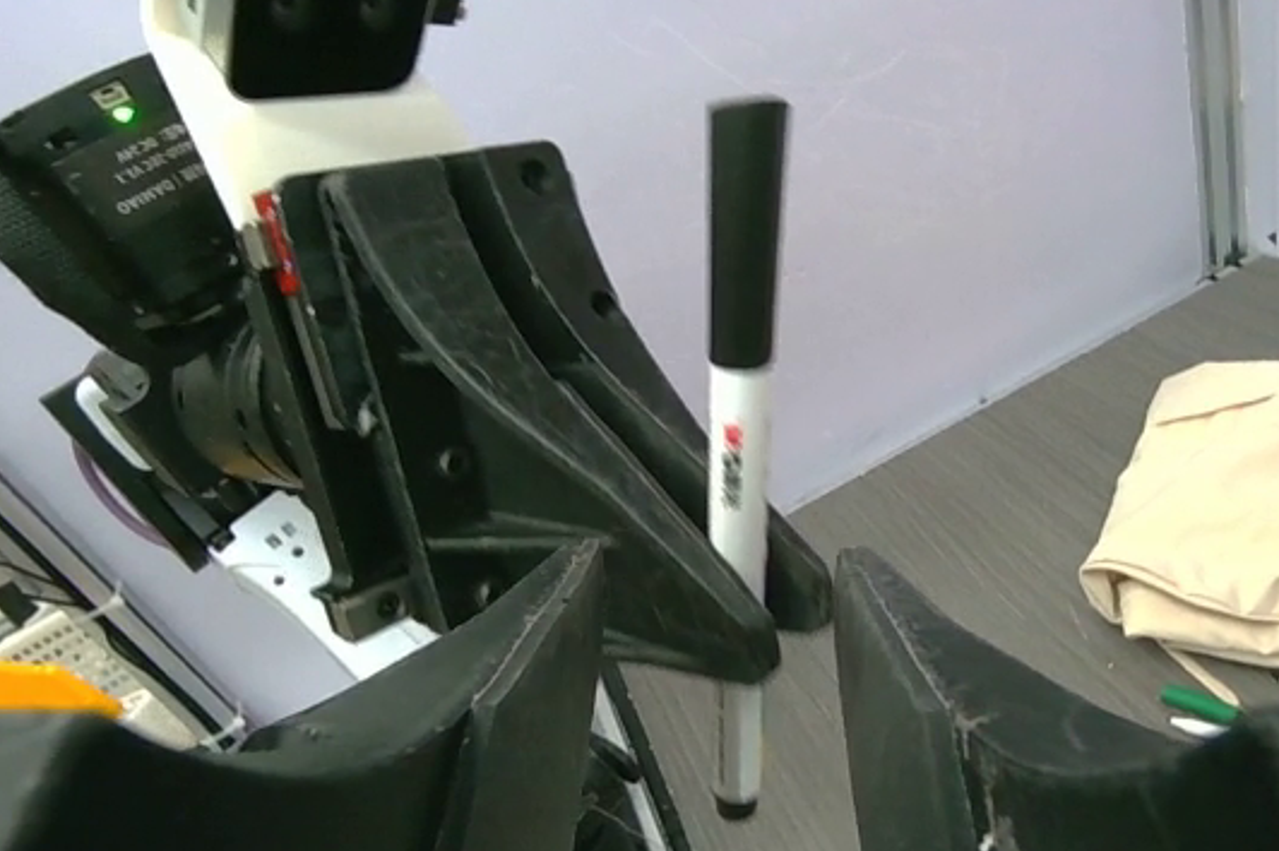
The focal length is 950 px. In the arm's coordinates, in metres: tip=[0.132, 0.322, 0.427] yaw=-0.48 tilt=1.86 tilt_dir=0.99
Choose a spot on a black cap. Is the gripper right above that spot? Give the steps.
Black cap: at (746, 126)
Spot straight below the gripper: (756, 652)
Gap right in the picture ~ 0.024 m
Gap up in the picture ~ 0.024 m
Picture right, in the arm's axes = (cos(yaw), sin(yaw)) = (cos(-0.48), sin(-0.48)) = (0.887, -0.462)
Picture up, in the arm's axes = (-sin(yaw), cos(yaw)) = (0.462, 0.887)
Move = gap right * picture right + gap up * picture up = 0.024 * (0.887, -0.462) + 0.024 * (0.462, 0.887) = (0.032, 0.010) m
Target = tip + move = (0.132, 0.322) + (0.032, 0.010) = (0.164, 0.332) m
Length of the move = sqrt(0.032**2 + 0.010**2) = 0.034 m
Lined up (within 0.02 m)? 0.034 >= 0.02, so no
